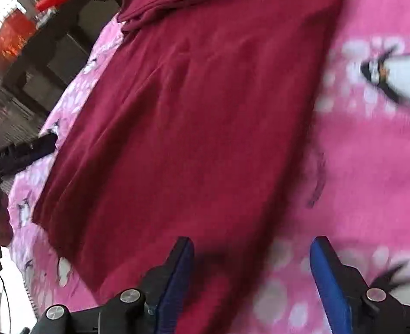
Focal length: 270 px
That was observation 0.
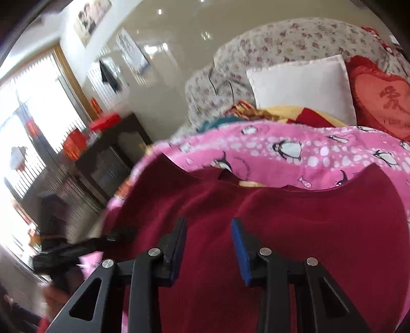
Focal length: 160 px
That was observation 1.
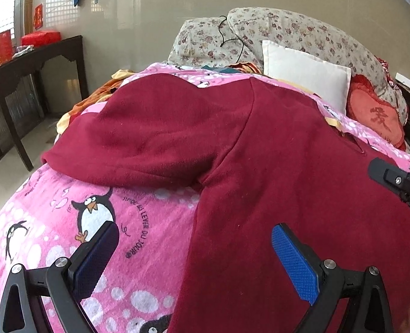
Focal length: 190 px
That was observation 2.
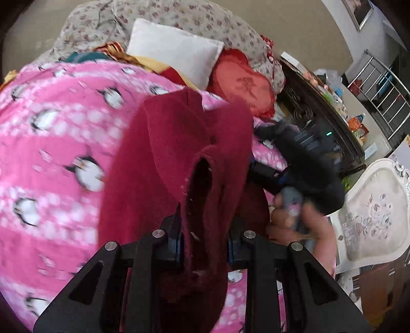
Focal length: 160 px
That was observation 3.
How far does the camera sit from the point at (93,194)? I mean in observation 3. 14.7 cm.
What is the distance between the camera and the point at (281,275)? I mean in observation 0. 12.0 cm.
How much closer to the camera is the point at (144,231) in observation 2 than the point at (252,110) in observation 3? 57.1 cm.
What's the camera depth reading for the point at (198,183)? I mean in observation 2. 16.0 cm.
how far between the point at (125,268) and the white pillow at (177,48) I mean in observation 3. 67.2 cm.
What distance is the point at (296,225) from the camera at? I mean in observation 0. 12.7 cm.
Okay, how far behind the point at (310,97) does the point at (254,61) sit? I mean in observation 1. 13.7 cm.
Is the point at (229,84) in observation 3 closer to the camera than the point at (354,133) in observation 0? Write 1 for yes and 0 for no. 0
